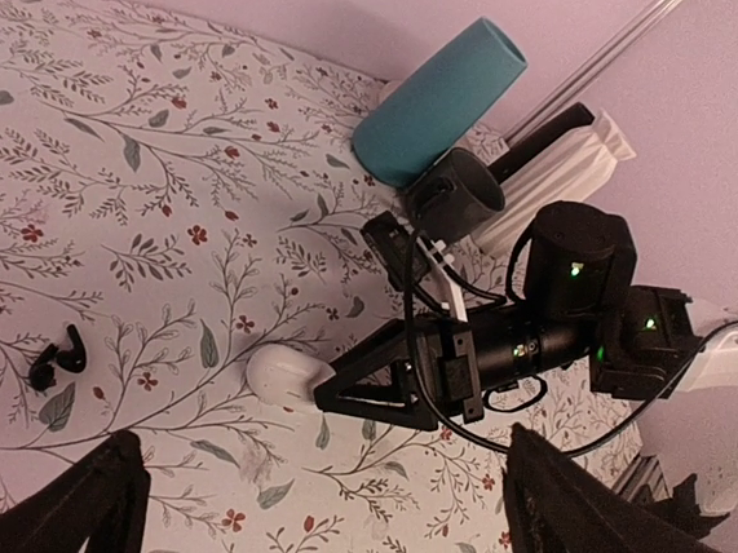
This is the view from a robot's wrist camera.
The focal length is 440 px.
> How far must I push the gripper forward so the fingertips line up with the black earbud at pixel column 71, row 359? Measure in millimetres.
109 mm.
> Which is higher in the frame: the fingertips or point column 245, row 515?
The fingertips.
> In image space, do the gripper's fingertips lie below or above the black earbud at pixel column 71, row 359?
Below.
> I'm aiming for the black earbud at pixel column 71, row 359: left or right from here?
Left.
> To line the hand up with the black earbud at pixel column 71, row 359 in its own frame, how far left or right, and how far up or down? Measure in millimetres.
Left 149 mm, down 75 mm.
